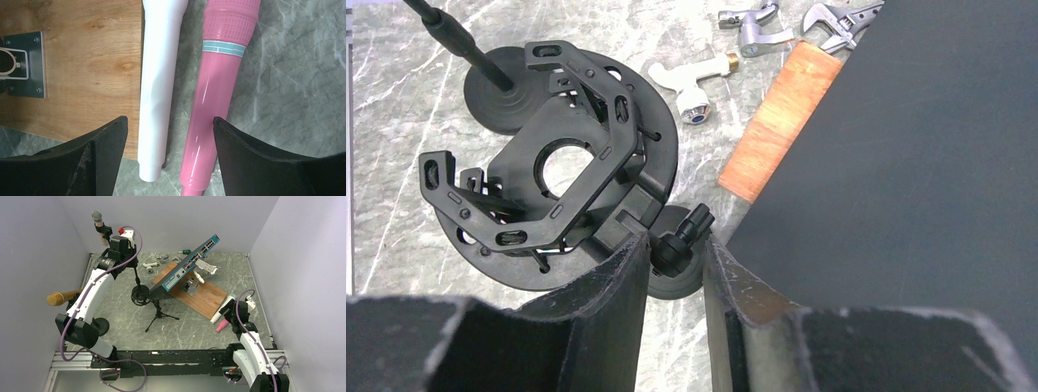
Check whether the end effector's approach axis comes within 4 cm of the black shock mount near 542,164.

No.

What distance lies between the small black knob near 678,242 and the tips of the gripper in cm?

0.5 cm.

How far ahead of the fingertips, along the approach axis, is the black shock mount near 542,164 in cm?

4.5 cm.

